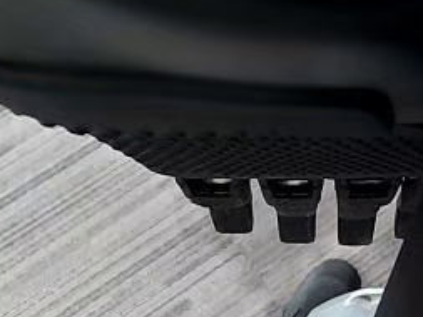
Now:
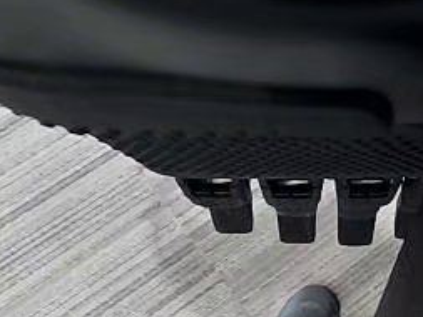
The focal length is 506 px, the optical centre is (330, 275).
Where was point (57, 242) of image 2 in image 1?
[78, 210]
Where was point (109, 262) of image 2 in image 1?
[128, 232]
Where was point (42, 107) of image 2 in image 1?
on the gripper
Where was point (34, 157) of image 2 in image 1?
hidden
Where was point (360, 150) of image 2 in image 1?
on the gripper
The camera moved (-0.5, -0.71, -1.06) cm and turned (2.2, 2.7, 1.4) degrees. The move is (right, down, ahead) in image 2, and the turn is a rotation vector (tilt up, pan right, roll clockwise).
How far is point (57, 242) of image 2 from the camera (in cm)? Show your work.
In image 1: (78, 210)
Lens distortion: small
With the camera's turn undone = (78, 210) rotated by (-2.2, -2.7, -1.4) degrees = (47, 235)
Disparity in x = 47 − 57 = -10 px
Pixels from centre = 47 − 330 = -283 px
Depth = (focal length × move right − pixels from centre × move ahead) ÷ disparity = (506 × (-0.5) − (-283) × (-1.06)) ÷ (-10) = (-253 − 299.98) ÷ (-10) = -552.98 ÷ (-10) = 55.3 cm
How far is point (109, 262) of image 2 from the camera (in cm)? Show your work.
In image 1: (128, 232)
Lens distortion: small
With the camera's turn undone = (128, 232) rotated by (-2.2, -2.7, -1.4) degrees = (100, 256)
Disparity in x = 100 − 109 = -9 px, too small to triangulate
Estimated depth ≈ 56.1 cm
